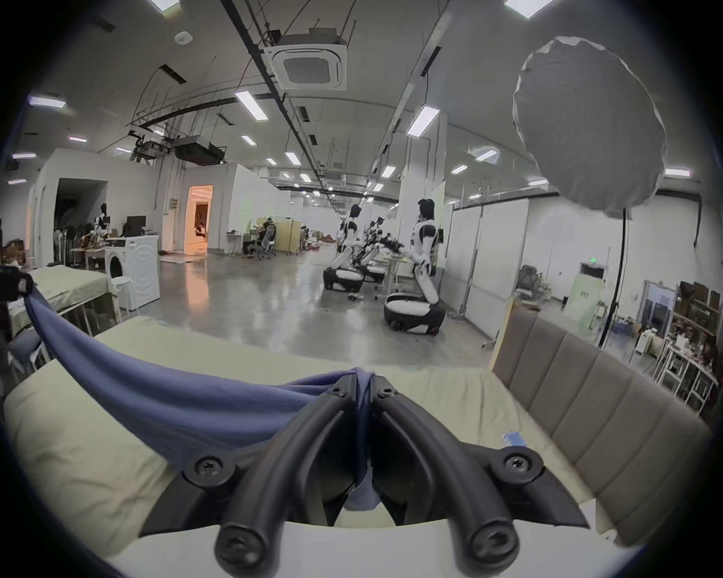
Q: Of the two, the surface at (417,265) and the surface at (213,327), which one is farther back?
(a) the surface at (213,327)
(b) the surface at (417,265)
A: b
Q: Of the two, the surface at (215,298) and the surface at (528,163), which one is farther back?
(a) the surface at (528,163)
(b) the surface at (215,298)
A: a
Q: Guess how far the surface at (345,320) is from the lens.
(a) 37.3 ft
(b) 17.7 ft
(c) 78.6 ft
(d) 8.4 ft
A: d
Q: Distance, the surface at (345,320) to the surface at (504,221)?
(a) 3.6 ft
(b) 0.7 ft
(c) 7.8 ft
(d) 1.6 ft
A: c
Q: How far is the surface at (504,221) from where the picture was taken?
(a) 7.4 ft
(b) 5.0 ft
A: a
